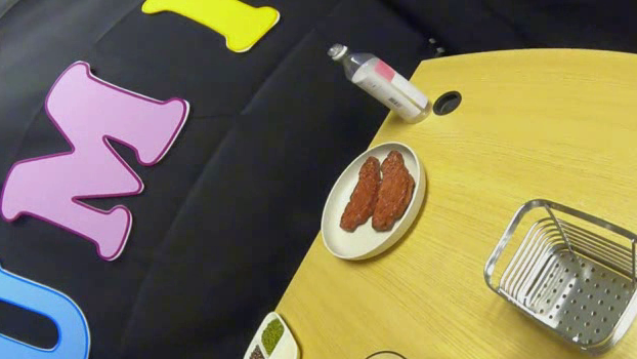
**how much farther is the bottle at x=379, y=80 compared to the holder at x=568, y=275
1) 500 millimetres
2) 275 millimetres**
2

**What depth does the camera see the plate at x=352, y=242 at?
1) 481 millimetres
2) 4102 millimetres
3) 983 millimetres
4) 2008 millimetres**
1

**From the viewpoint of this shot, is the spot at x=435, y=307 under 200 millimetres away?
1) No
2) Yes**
1

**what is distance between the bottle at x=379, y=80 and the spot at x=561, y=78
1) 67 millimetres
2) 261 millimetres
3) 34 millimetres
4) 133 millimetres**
2

